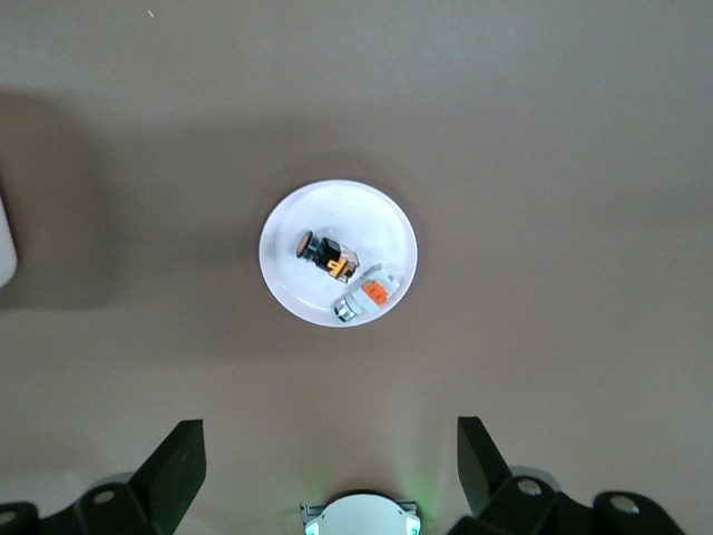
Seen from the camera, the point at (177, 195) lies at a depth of 48.9 cm.
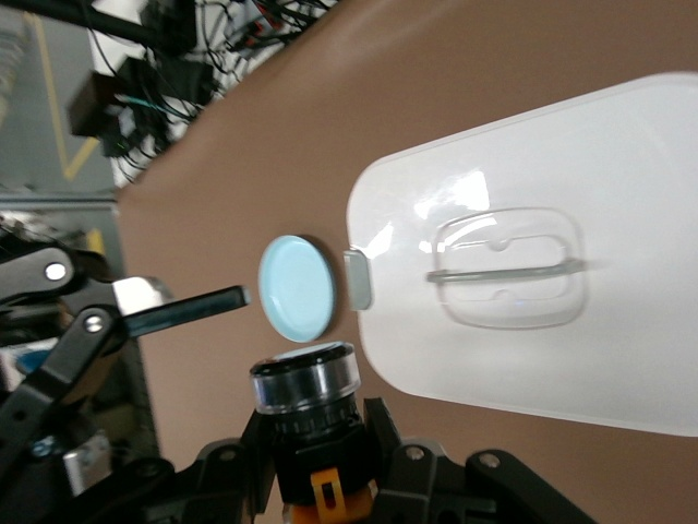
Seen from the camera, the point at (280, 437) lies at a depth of 12.6 cm.
